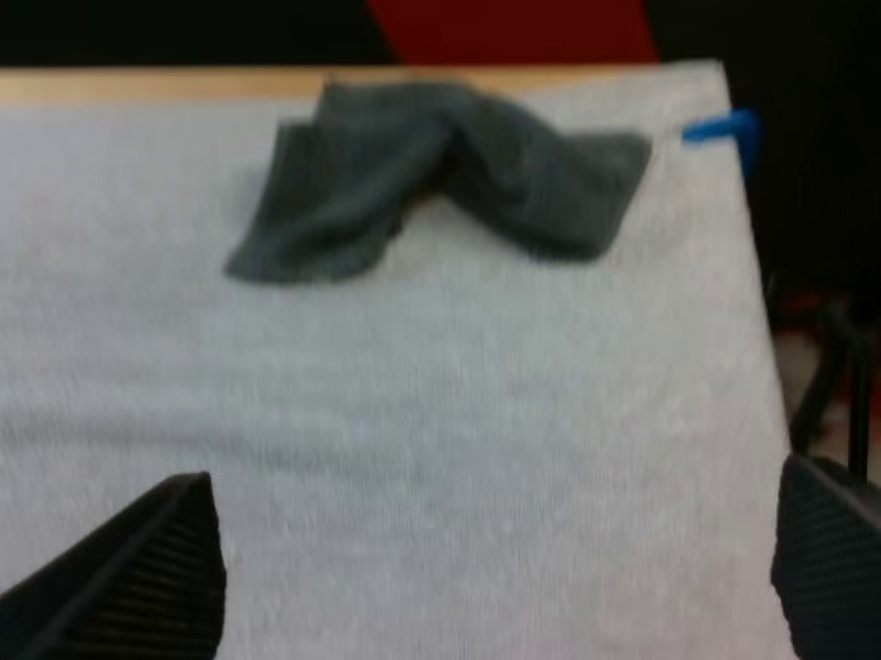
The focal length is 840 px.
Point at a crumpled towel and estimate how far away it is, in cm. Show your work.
Location: (428, 172)
Edges: (267, 183), (640, 177)
Apparent span = √((640 - 267)² + (183 - 177)²) = 373 px
Actual span ≈ 25.4 cm
Depth = focal length · actual span / apparent span = 840 · 25.4 / 373 = 57.2 cm
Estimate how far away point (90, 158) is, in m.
0.625
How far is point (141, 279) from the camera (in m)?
0.561
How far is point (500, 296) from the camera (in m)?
0.540
